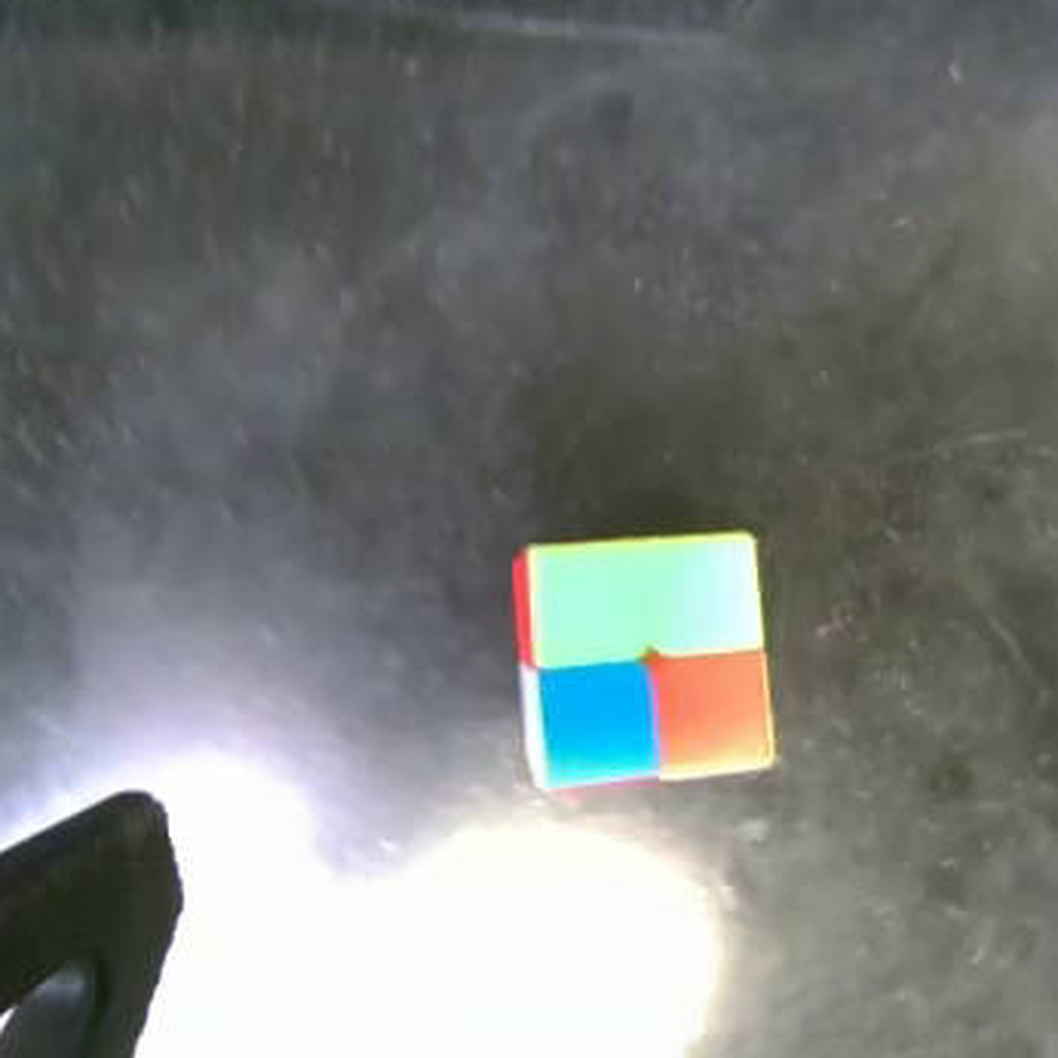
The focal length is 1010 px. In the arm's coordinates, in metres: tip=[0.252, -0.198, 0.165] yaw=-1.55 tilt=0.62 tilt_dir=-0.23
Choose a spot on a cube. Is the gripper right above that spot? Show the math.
Cube: at (651, 660)
Where the gripper would land: (564, 717)
Offset right in the image ≈ 0.018 m
Offset up in the image ≈ 0.012 m
Image right, in the arm's axes = (cos(yaw), sin(yaw)) = (cos(-1.55), sin(-1.55)) = (0.021, -1.000)
Image up, in the arm's axes = (-sin(yaw), cos(yaw)) = (1.000, 0.021)
Move = offset right · image right + offset up · image up = 0.018 · (0.021, -1.000) + 0.012 · (1.000, 0.021) = (0.012, -0.018) m
New position = tip + move = (0.252, -0.198) + (0.012, -0.018) = (0.264, -0.216) m
Length of the move = √(0.012² + (-0.018)²) = 0.022 m
Lined up (within 0.02 m)? 0.022 ≥ 0.02, so no
